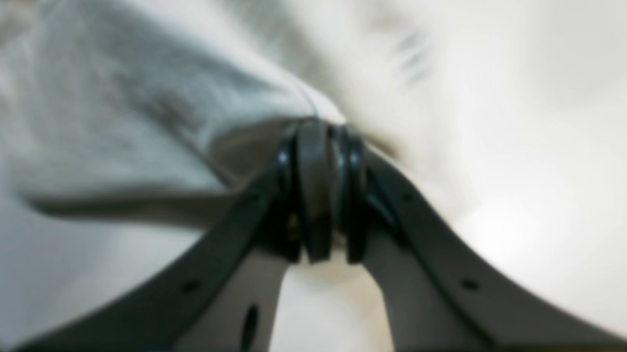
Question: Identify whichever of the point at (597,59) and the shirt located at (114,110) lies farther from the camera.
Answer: I'd go with the point at (597,59).

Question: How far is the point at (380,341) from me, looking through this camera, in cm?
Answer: Its depth is about 21.8 cm.

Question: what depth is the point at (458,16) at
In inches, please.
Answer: The camera is 9.5 in from the point at (458,16).

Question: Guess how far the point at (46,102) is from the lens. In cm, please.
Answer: I'd estimate 18.4 cm.

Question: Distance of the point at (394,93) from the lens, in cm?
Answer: Roughly 23.0 cm from the viewpoint.

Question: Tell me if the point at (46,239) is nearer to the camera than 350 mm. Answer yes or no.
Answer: Yes.

